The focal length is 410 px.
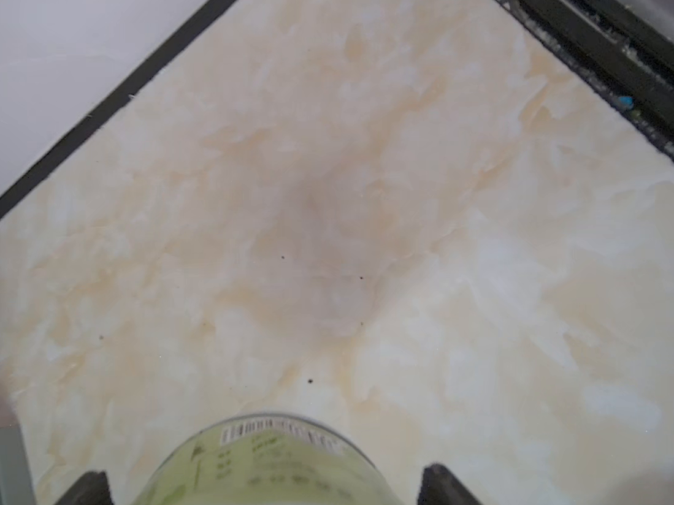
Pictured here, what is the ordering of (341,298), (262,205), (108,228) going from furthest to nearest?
(108,228)
(262,205)
(341,298)

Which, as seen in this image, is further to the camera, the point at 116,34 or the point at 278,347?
the point at 116,34

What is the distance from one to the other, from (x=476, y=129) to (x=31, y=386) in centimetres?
31.8

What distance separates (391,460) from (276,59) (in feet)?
0.744

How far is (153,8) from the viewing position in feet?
0.968

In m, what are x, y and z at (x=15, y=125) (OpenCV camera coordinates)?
(-0.259, -0.096, 0.292)

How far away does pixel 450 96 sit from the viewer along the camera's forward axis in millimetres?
234

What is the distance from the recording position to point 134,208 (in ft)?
0.870

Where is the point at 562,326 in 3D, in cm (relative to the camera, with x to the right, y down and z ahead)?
(9.5, 3.1, 20.1)

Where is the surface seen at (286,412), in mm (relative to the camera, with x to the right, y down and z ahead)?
(-29, 79, 216)

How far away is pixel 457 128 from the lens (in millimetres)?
230

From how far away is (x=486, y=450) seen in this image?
197 millimetres

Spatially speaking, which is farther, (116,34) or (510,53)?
(116,34)

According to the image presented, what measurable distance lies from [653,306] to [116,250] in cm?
28.8

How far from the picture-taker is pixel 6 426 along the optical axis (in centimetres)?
24.1

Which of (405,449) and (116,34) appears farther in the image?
(116,34)

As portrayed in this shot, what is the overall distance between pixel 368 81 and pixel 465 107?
0.055m

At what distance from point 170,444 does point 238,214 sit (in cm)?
13.2

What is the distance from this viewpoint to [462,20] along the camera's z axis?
0.793 ft

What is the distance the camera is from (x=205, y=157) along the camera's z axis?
0.260m

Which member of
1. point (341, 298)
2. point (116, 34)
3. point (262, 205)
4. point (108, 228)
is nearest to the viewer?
point (341, 298)

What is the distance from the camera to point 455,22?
0.242m

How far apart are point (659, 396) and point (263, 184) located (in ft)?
0.668
